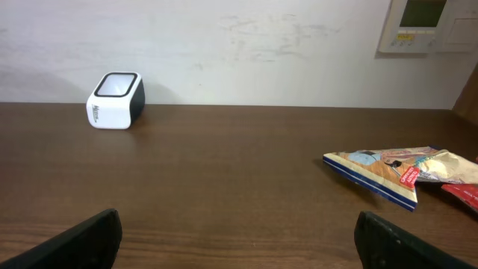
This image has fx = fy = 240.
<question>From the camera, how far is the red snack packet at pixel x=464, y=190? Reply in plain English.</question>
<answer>Roughly 12.4 inches from the viewpoint.</answer>
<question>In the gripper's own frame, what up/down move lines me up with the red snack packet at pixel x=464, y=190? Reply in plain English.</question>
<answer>You'd move 5.1 inches down.</answer>
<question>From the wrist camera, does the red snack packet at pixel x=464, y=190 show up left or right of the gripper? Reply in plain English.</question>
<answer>The answer is right.</answer>
